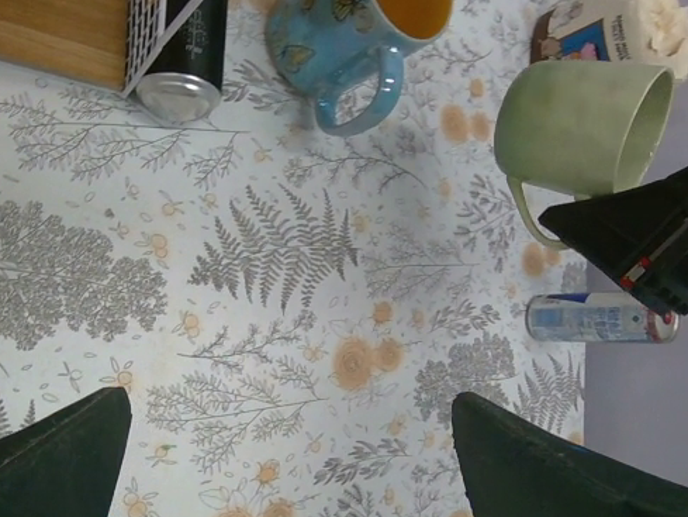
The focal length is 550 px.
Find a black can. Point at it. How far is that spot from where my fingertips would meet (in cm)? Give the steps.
Where the fingertips would meet: pixel (289, 404), depth ~ 14.9 cm
Black can: pixel (179, 89), depth ~ 33.7 cm
Ahead = object depth - fingertip depth = 33.7 - 14.9 = 18.8 cm
Right of the fingertips ~ -6.9 cm
Down from the fingertips ~ -17.0 cm
Straight-line distance = sqrt(ahead**2 + right**2 + down**2) = sqrt(18.8**2 + (-6.9)**2 + (-17.0)**2) = 26.3 cm
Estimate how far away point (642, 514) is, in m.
0.070
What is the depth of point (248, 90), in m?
0.417
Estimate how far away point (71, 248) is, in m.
0.350
